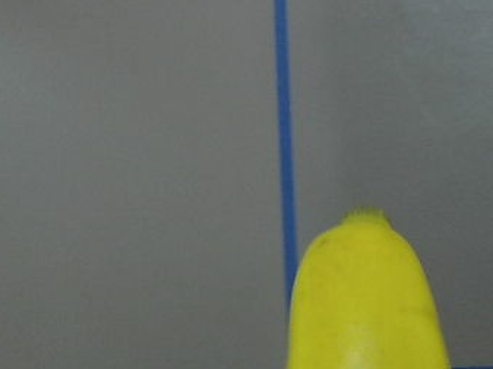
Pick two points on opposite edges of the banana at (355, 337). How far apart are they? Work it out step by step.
Physical span ≈ 3.3 cm
Edge pixels: (290, 337), (442, 337)
Span in pixels = 442 - 290 = 152 px
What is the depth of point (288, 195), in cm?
47.8
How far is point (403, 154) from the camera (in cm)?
46.4
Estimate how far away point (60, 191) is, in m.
0.525
